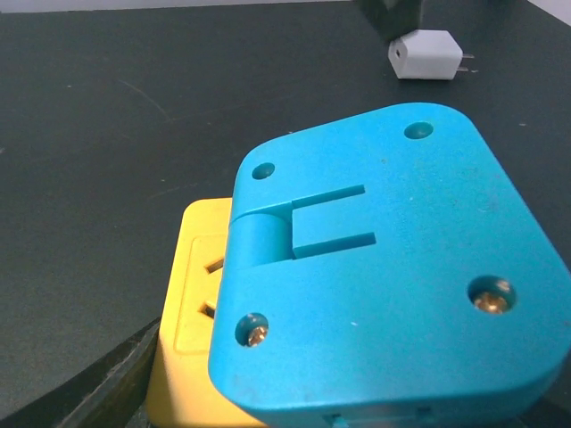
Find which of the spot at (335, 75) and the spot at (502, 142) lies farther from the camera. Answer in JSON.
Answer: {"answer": "spot at (335, 75)"}
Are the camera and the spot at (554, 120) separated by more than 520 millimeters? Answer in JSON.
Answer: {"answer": false}
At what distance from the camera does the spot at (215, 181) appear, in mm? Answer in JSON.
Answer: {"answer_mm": 232}
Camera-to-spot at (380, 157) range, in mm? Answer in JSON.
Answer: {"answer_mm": 71}
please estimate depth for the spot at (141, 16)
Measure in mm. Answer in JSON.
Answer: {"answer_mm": 396}
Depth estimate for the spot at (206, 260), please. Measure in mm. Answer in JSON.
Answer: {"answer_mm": 83}
